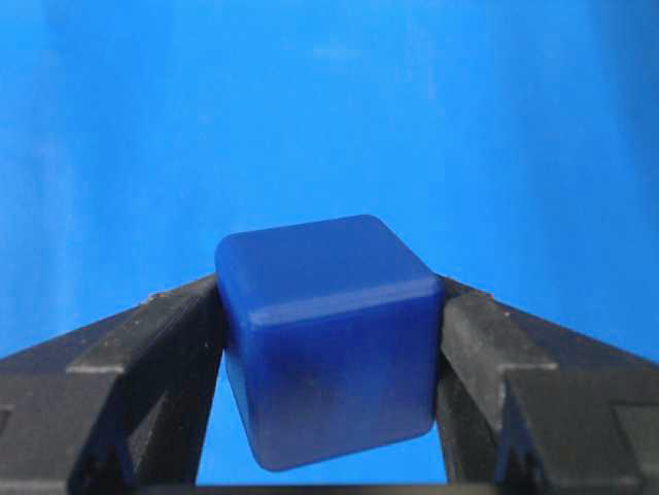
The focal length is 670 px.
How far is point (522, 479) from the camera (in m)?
0.086
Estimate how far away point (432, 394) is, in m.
0.129
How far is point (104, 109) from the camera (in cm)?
41.6
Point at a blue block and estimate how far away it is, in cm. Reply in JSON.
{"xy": [333, 306], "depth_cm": 12.0}
